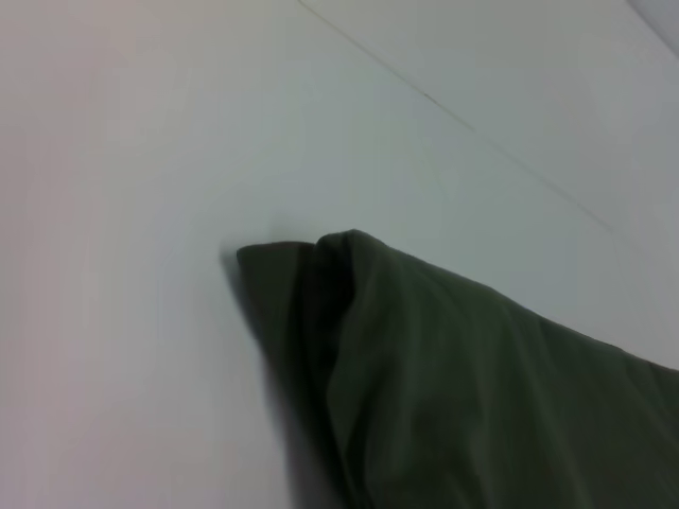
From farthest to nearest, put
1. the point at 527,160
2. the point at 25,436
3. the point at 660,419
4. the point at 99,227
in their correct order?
the point at 527,160 → the point at 660,419 → the point at 99,227 → the point at 25,436

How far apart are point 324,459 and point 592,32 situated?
668mm

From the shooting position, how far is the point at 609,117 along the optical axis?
1.941 ft

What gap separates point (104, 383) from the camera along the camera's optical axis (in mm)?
161

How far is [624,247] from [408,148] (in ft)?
0.70

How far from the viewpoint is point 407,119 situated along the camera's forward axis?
13.07 inches

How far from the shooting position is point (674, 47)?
1.02 m

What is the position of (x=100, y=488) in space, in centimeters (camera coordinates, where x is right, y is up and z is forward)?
(-5.3, -5.2, 14.9)

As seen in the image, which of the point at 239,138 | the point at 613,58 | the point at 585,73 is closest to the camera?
the point at 239,138

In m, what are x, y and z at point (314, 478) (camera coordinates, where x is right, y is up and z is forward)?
(-0.005, -0.064, 0.188)

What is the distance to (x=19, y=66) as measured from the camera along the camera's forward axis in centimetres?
19.0

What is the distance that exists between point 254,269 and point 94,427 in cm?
7.1

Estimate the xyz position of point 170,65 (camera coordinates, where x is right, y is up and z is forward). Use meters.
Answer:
(-0.058, 0.069, 0.233)

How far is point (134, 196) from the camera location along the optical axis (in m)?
0.19

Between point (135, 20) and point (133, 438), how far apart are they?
14.9cm

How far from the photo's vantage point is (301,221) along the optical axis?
24.0cm

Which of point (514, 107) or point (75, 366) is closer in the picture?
point (75, 366)

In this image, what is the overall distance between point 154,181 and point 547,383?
19.3cm

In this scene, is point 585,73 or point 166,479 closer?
point 166,479

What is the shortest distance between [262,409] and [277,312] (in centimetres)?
3.1

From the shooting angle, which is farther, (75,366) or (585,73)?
(585,73)

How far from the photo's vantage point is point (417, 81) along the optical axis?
0.36 metres

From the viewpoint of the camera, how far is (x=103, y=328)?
0.17m
